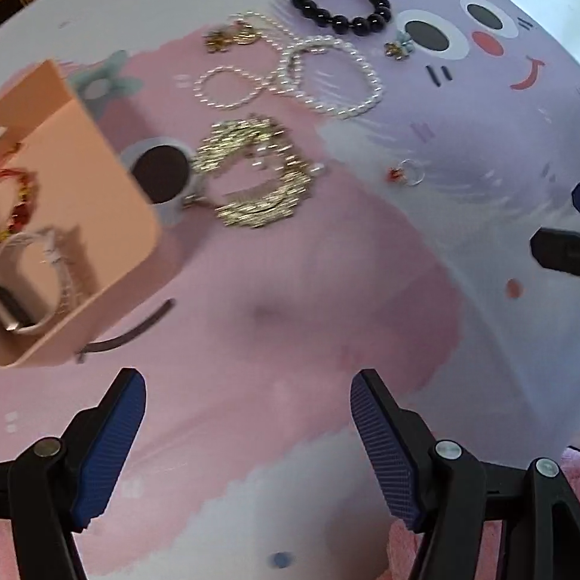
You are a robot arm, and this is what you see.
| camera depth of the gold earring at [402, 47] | 8.8 inches. |
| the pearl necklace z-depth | 8.5 inches. |
